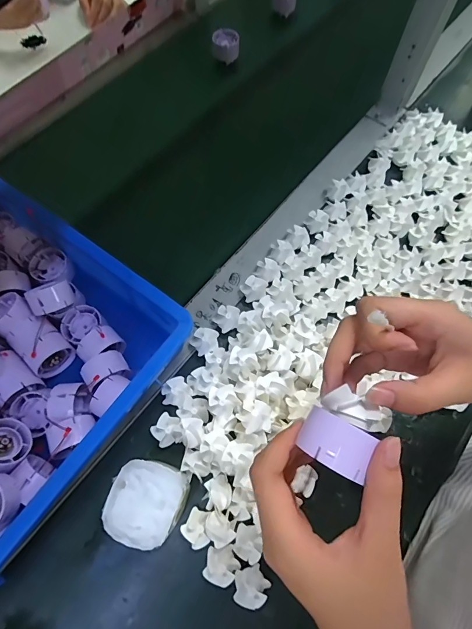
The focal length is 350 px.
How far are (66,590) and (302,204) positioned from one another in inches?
20.75

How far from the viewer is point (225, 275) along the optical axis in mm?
461

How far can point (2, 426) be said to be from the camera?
1.110 feet

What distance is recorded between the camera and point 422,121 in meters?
0.545

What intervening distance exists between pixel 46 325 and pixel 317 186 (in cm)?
41.5

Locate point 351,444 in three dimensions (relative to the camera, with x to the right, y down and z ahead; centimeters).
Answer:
(6.4, 7.1, 19.2)

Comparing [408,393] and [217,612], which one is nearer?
[408,393]

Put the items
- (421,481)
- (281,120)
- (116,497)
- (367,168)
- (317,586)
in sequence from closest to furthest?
(317,586), (116,497), (421,481), (367,168), (281,120)

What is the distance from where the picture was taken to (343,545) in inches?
7.53

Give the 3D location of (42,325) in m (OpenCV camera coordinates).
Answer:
(-0.215, 0.012, 0.388)

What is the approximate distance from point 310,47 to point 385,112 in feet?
1.450

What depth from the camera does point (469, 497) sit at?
1.174ft

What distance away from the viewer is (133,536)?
29.5cm

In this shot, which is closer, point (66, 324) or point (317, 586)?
point (317, 586)

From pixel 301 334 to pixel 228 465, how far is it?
15.7 centimetres

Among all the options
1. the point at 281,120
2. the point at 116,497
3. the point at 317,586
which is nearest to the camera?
the point at 317,586

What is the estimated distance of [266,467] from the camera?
0.657 feet

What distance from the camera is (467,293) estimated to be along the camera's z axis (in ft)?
1.427

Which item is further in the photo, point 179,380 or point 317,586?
point 179,380

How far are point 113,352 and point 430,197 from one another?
0.466m

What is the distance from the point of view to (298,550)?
187mm

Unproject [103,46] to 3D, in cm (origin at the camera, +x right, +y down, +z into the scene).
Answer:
(-22.4, -45.4, 58.9)

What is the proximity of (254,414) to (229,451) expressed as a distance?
1.66 inches
